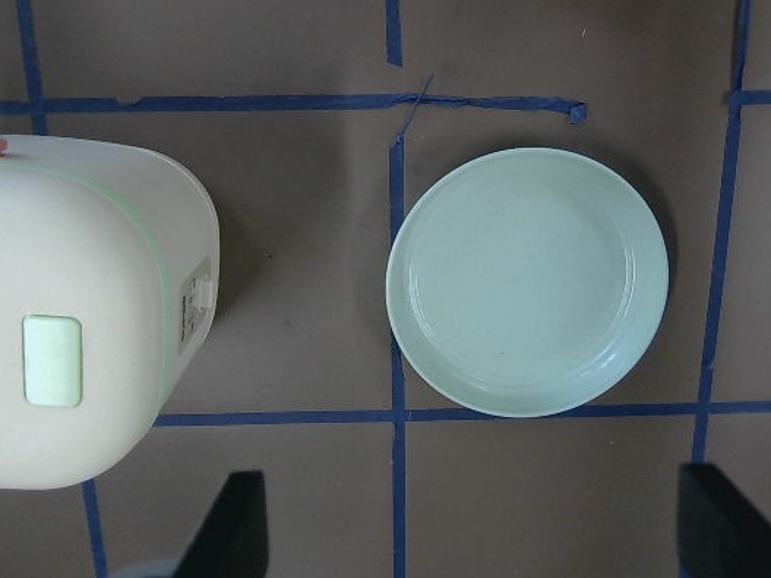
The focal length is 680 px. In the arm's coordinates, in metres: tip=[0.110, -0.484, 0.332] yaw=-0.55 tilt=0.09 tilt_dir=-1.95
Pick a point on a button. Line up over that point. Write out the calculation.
Button: pixel (51, 338)
Spot straight below the gripper: (428, 236)
Gap right in the image ≈ -0.177 m
Gap up in the image ≈ -0.012 m
Image right, in the arm's axes = (cos(yaw), sin(yaw)) = (cos(-0.55), sin(-0.55)) = (0.853, -0.523)
Image up, in the arm's axes = (-sin(yaw), cos(yaw)) = (0.523, 0.853)
Move = gap right × image right + gap up × image up = -0.177 × (0.853, -0.523) + (-0.012) × (0.523, 0.853) = (-0.157, 0.082) m
Target = tip + move = (0.110, -0.484) + (-0.157, 0.082) = (-0.047, -0.402) m
Distance to move = √((-0.157)² + 0.082²) = 0.177 m
Already lined up (within 0.02 m)? 0.177 ≥ 0.02, so no
